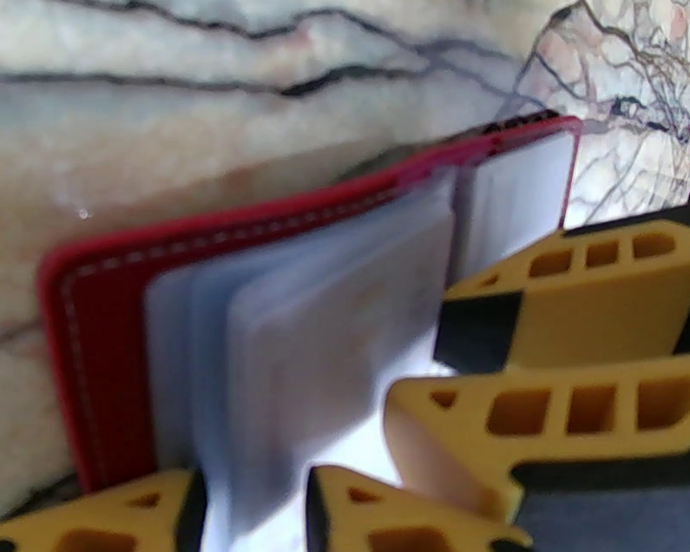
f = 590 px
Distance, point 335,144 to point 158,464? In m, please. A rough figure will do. 0.06 m
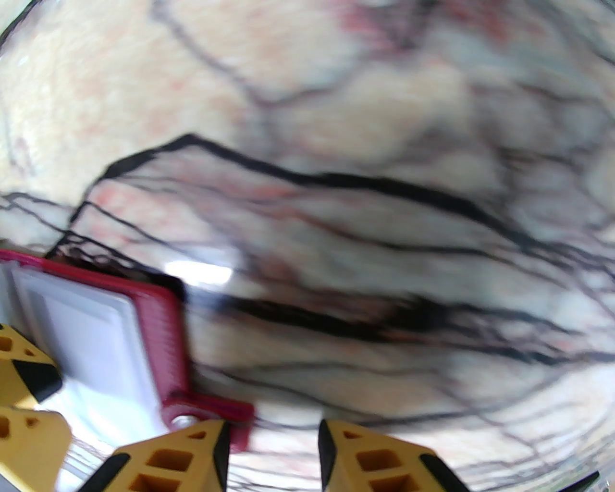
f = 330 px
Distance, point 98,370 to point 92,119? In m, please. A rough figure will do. 0.08 m
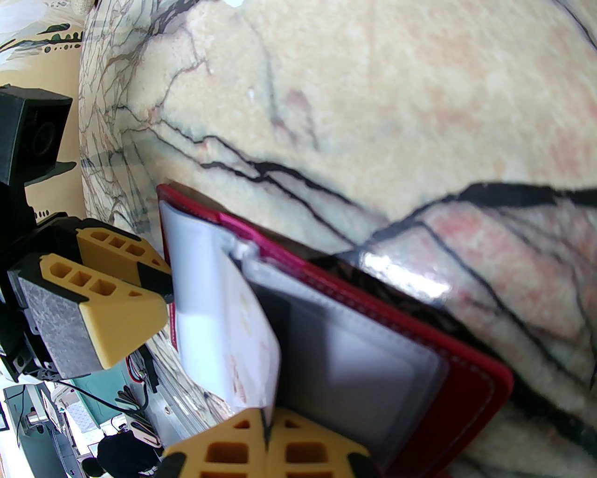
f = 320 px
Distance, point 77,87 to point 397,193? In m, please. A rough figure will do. 0.63 m
